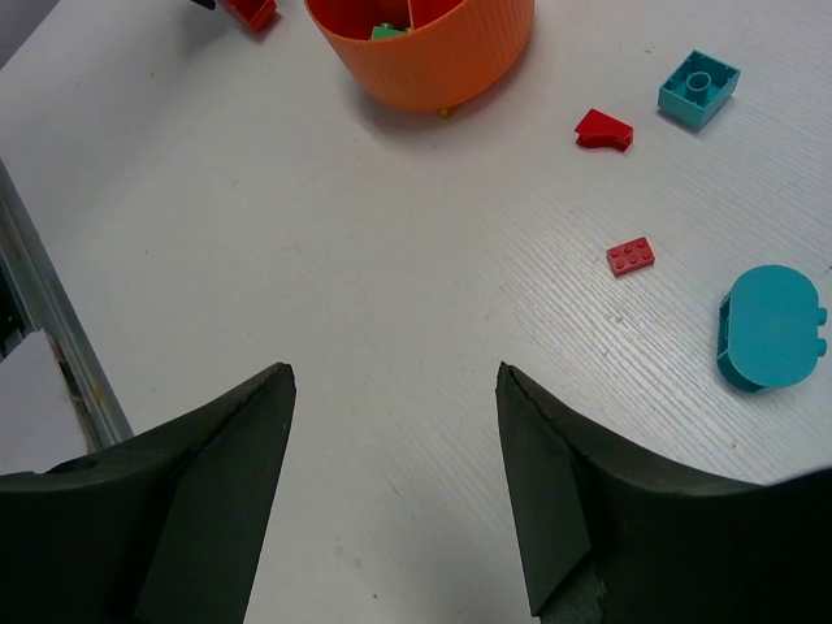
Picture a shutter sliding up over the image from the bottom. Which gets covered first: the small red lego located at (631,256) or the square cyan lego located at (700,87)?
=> The small red lego.
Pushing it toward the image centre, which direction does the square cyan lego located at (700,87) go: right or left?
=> Left.
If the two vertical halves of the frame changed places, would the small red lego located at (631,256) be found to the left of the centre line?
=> Yes.
